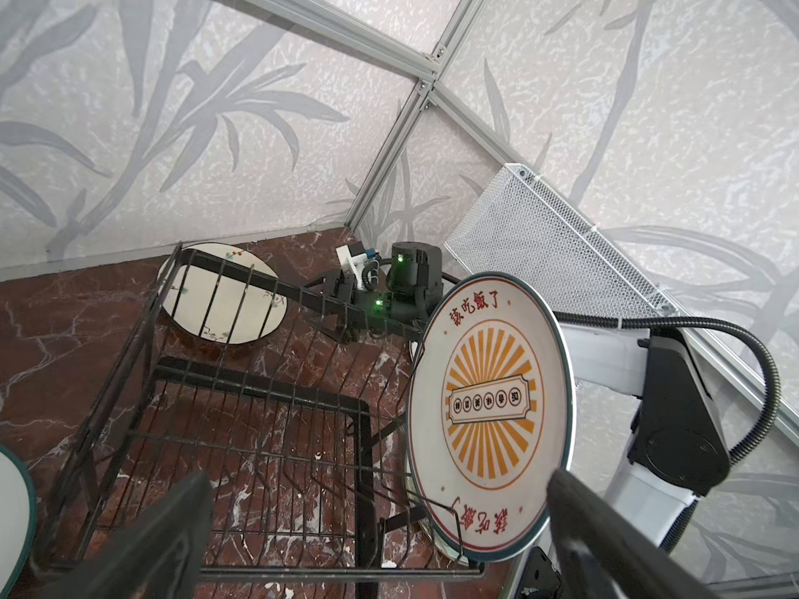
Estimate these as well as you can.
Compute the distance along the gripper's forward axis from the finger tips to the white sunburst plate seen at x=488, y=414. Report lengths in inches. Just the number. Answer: 5.4
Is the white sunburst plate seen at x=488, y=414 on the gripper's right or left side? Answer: right
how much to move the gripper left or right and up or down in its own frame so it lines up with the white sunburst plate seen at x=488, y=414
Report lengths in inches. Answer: 3.5 to the right, then 4.4 down
